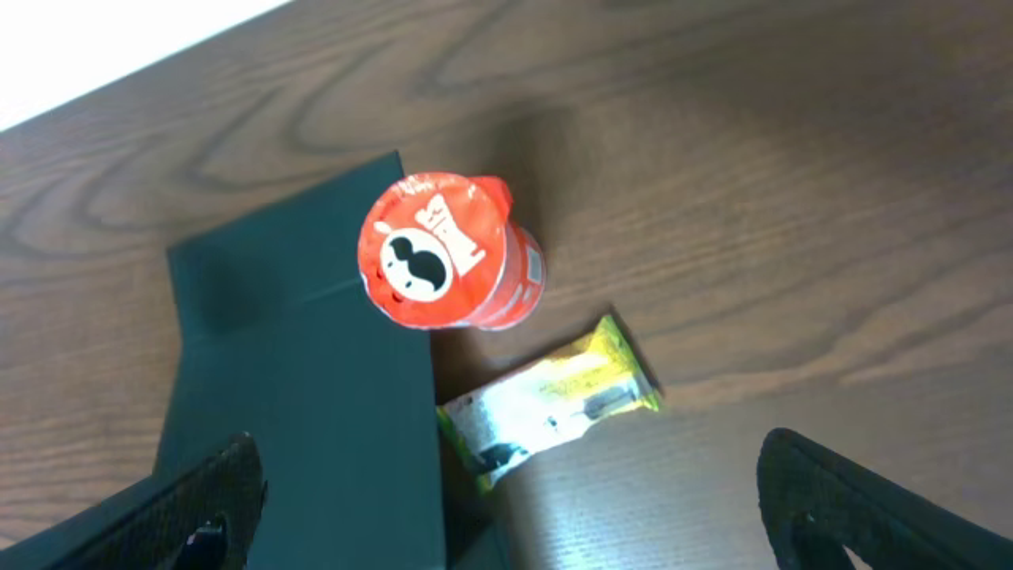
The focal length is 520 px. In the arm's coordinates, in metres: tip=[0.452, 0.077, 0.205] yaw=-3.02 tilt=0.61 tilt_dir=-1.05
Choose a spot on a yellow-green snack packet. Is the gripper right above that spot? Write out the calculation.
Yellow-green snack packet: pixel (529, 412)
Where the gripper would land: (595, 391)
Gap right in the picture ≈ -0.036 m
Gap up in the picture ≈ -0.013 m
Picture right, in the arm's axes = (cos(yaw), sin(yaw)) = (cos(-3.02), sin(-3.02)) = (-0.993, -0.121)
Picture up, in the arm's axes = (-sin(yaw), cos(yaw)) = (0.121, -0.993)
Move = gap right · picture right + gap up · picture up = -0.036 · (-0.993, -0.121) + (-0.013) · (0.121, -0.993) = (0.034, 0.017) m
Target = tip + move = (0.452, 0.077) + (0.034, 0.017) = (0.486, 0.094) m
Length of the move = √(0.034² + 0.017²) = 0.038 m
Lined up (within 0.02 m)? 0.038 ≥ 0.02, so no
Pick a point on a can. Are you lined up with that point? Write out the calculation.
Can: pixel (451, 263)
Where the gripper would land: (595, 391)
Gap right in the picture ≈ -0.054 m
Gap up in the picture ≈ 0.059 m
Picture right, in the arm's axes = (cos(yaw), sin(yaw)) = (cos(-3.02), sin(-3.02)) = (-0.993, -0.121)
Picture up, in the arm's axes = (-sin(yaw), cos(yaw)) = (0.121, -0.993)
Move = gap right · picture right + gap up · picture up = -0.054 · (-0.993, -0.121) + 0.059 · (0.121, -0.993) = (0.061, -0.052) m
Target = tip + move = (0.452, 0.077) + (0.061, -0.052) = (0.513, 0.025) m
Length of the move = √(0.061² + (-0.052)²) = 0.080 m
Lined up (within 0.02 m)? 0.080 ≥ 0.02, so no
